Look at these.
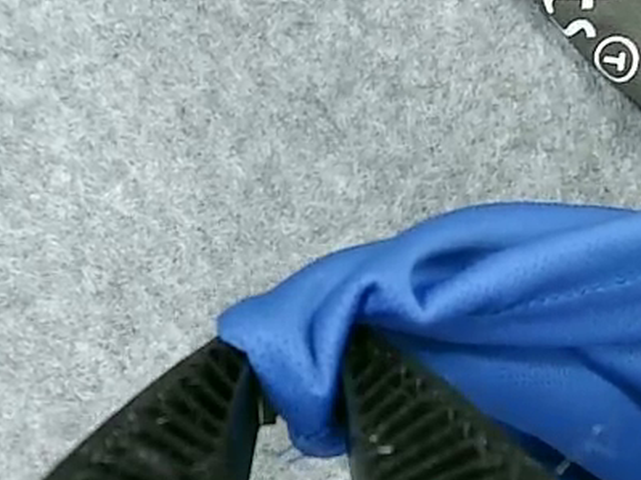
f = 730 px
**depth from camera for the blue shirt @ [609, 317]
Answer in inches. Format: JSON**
{"value_in": 5.4}

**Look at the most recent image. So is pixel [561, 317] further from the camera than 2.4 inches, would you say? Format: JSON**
{"value": true}

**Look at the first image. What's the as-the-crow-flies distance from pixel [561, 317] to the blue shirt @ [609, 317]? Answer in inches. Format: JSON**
{"value_in": 0.4}

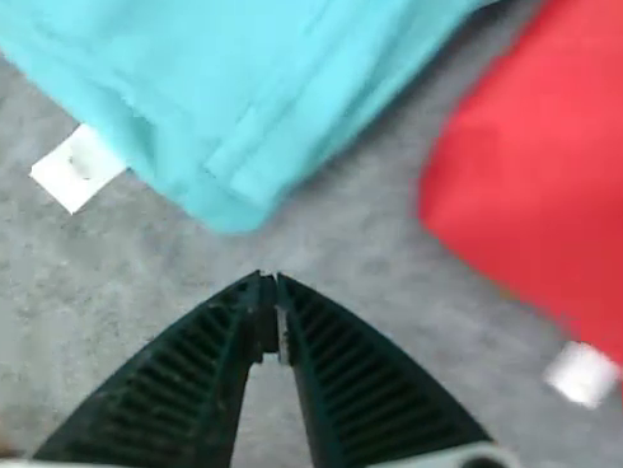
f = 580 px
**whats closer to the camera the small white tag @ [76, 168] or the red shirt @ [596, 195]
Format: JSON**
{"value": "red shirt"}

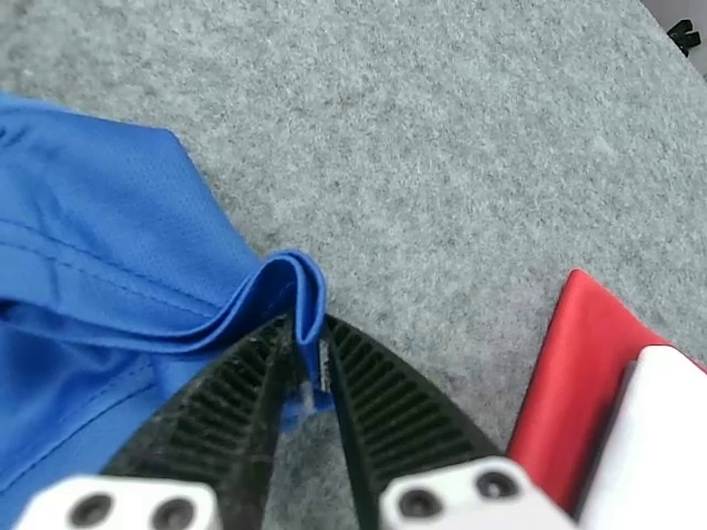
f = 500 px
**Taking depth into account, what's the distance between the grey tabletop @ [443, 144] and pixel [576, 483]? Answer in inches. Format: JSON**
{"value_in": 5.5}

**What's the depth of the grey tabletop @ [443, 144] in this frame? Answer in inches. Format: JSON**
{"value_in": 8.3}

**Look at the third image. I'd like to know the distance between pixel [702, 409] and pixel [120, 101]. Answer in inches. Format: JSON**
{"value_in": 8.5}

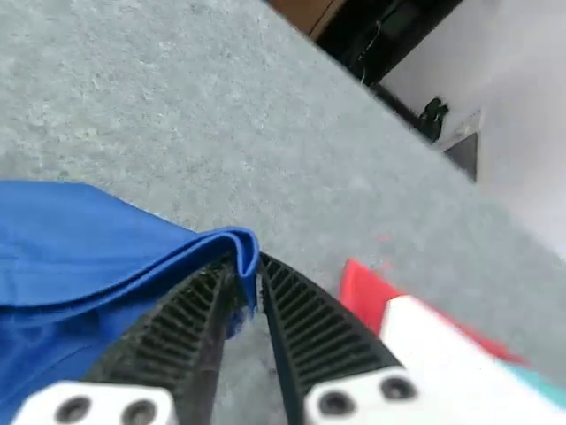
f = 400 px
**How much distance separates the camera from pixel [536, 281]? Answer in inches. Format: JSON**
{"value_in": 14.8}

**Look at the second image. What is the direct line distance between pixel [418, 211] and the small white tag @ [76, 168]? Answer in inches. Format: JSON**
{"value_in": 3.9}

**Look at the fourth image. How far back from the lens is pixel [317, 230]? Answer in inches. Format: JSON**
{"value_in": 10.8}

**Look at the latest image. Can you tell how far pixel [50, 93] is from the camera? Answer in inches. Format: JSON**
{"value_in": 9.0}

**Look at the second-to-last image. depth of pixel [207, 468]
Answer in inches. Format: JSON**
{"value_in": 3.3}

